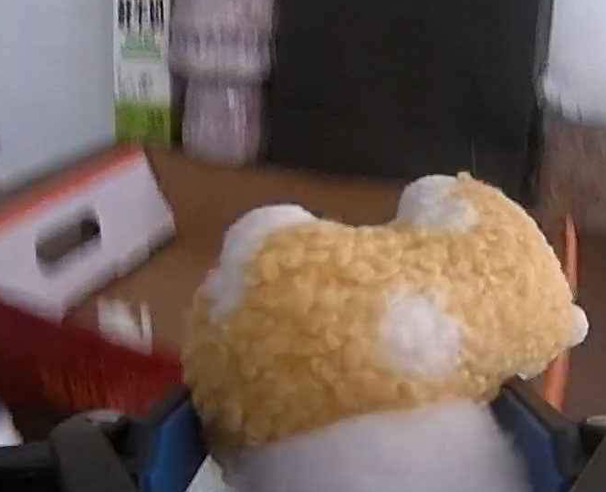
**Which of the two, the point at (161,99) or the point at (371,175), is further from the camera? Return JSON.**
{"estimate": "point at (161,99)"}

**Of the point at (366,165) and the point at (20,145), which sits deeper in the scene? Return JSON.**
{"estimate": "point at (20,145)"}

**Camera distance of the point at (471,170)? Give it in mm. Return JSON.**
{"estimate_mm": 616}

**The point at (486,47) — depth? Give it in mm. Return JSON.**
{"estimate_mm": 569}

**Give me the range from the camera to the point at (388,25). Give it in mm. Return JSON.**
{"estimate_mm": 608}

